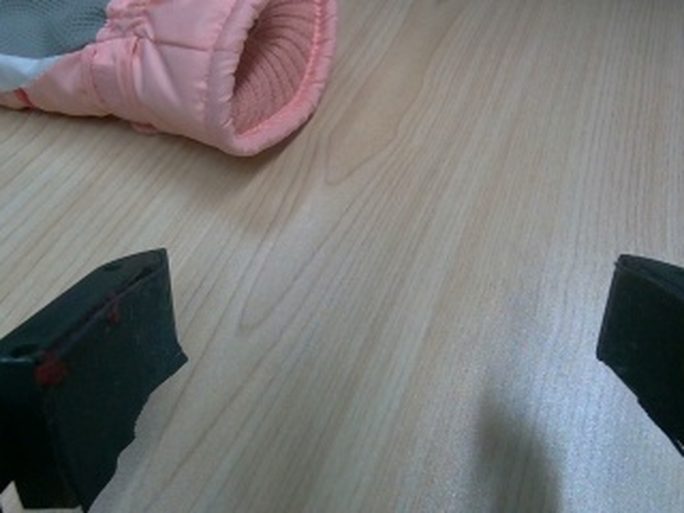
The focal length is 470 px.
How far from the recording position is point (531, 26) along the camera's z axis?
21.0 centimetres

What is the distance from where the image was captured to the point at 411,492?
106mm

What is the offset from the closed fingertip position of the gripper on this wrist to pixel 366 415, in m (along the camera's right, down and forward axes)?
(-0.004, 0.032, 0.002)

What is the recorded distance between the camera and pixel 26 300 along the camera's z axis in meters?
0.138

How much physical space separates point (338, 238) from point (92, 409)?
92 mm

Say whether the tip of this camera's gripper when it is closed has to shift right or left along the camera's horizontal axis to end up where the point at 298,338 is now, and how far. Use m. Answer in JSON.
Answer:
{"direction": "left", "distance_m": 0.022}

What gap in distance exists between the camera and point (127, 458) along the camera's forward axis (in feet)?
0.366

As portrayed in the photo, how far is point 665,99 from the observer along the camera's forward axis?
0.179 meters

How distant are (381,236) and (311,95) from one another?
2.47 inches

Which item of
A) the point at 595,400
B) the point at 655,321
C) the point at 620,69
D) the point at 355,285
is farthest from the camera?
the point at 620,69

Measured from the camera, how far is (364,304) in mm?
133

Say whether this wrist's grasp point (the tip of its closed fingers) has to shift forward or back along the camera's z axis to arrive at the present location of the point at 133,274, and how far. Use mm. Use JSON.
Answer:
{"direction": "back", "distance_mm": 34}

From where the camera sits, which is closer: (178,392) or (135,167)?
(178,392)

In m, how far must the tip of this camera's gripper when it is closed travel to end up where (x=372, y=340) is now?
0.021

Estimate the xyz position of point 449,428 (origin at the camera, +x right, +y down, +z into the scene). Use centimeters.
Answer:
(2.6, 4.2, 11.3)

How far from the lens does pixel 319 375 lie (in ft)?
0.400

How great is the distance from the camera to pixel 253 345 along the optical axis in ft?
0.418

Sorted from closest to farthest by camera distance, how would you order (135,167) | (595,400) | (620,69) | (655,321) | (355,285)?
(655,321), (595,400), (355,285), (135,167), (620,69)

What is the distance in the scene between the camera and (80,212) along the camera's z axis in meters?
0.157

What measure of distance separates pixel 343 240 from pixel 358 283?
0.016 m

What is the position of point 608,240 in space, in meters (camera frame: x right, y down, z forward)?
(0.083, -0.005, 0.143)

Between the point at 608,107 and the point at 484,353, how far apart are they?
0.389ft

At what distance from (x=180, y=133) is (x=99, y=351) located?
0.349ft

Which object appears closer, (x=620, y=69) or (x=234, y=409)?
(x=234, y=409)

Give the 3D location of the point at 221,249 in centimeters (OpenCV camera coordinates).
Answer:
(-3.8, -0.2, 14.6)

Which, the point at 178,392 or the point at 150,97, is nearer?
the point at 178,392

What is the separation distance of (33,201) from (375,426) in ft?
0.454
